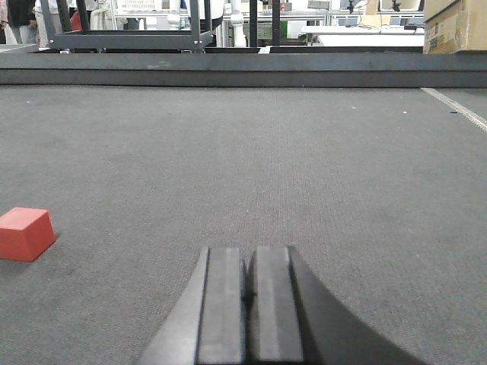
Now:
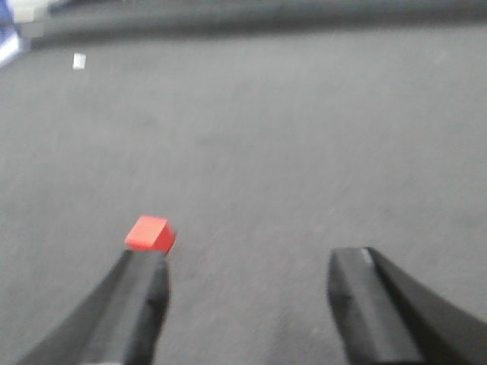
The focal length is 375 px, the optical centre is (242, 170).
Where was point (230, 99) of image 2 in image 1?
[151, 127]
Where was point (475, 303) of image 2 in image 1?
[396, 285]
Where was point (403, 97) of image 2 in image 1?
[320, 131]
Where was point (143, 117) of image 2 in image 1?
[51, 138]
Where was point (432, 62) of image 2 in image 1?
[346, 110]
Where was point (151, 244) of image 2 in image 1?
[20, 229]
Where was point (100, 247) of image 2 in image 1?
out of view
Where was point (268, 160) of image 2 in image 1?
[184, 172]
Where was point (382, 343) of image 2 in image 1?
on the gripper
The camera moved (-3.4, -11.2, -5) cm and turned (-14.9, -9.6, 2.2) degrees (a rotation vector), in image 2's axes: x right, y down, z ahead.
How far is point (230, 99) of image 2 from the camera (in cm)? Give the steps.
Same point in image 1: (151, 127)
Lens distortion: small
Corrected for the turn = (151, 127) rotated by (14.9, 9.6, -2.2) degrees = (209, 28)
Disparity in y = 28 - 99 = -71 px
Pixels from centre = 28 - 170 = -142 px
Depth = (focal length · move down - pixels from centre · move ahead) / disparity = (375 · (-11.2) - (-142) · (-5)) / (-71) = (-4200 - 710) / (-71) = -4910 / (-71) = 69.2 cm
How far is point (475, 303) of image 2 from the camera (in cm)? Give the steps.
Same point in image 1: (396, 285)
Lens distortion: small
Corrected for the turn = (396, 285) rotated by (14.9, 9.6, -2.2) degrees = (470, 182)
Disparity in y = 182 - 303 = -121 px
Pixels from centre = 182 - 170 = 12 px
Depth = (focal length · move down - pixels from centre · move ahead) / disparity = (375 · (-11.2) - 12 · (-5)) / (-121) = (-4200 - (-60)) / (-121) = -4140 / (-121) = 34.2 cm
